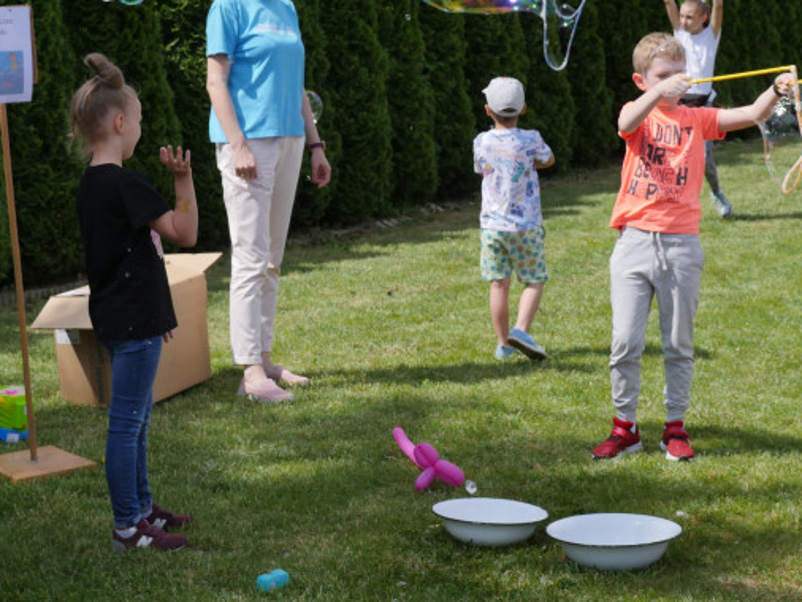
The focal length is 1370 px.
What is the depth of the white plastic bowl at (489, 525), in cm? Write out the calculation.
Opposite edges: (432, 509), (546, 520)
True size ≈ 37.5 cm
Size in pixels = √((546 - 432)² + (520 - 509)²) = 115 px
Depth = focal length · true size / size in pixels = 1370 · 37.5 / 115 = 446.7 cm
